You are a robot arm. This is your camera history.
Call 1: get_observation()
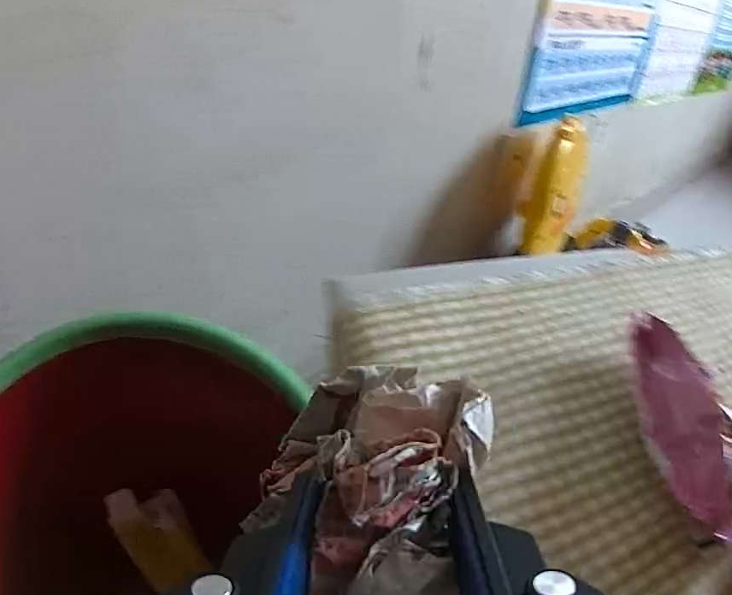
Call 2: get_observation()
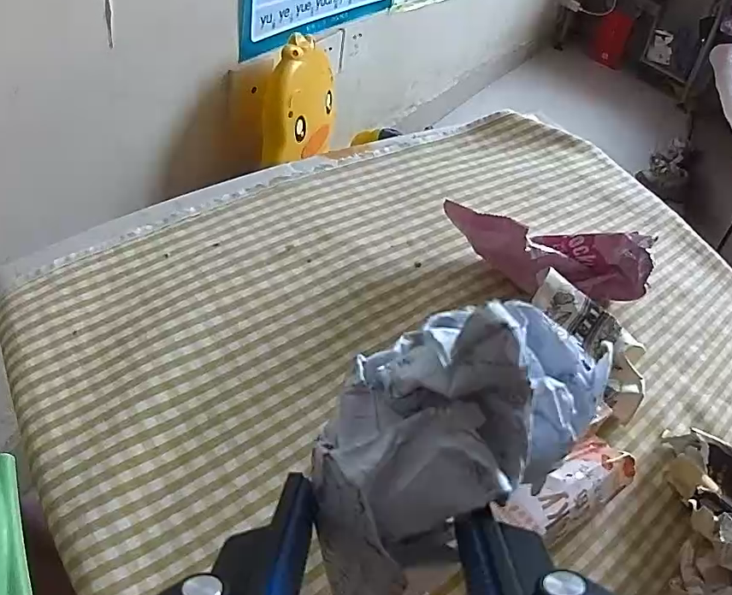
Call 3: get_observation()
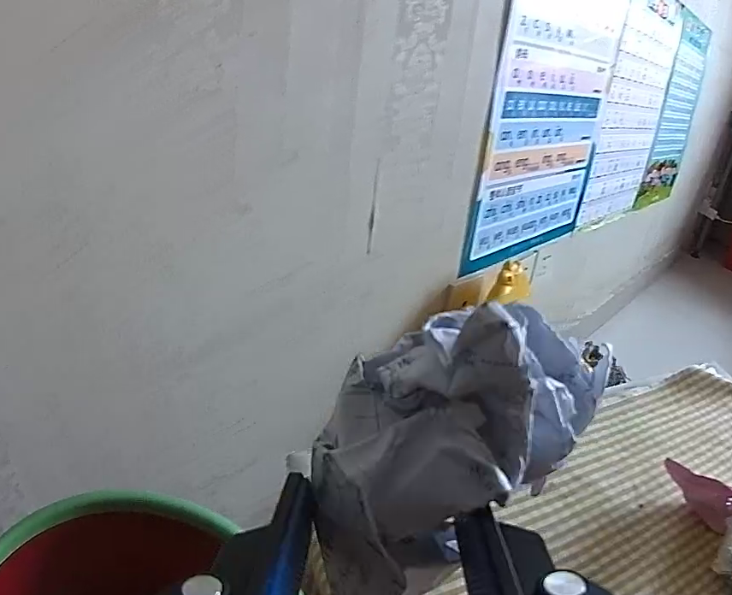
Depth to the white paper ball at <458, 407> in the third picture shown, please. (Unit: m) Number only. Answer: 0.104
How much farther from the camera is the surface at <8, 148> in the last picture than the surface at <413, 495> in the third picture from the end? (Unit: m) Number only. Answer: 0.188
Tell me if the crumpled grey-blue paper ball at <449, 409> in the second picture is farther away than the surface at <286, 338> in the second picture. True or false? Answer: False.
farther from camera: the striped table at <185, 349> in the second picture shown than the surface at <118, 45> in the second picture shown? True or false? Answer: False.
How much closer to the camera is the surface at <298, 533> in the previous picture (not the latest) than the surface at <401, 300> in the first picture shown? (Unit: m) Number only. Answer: 0.235
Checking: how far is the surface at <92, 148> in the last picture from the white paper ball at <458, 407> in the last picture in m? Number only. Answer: 0.348
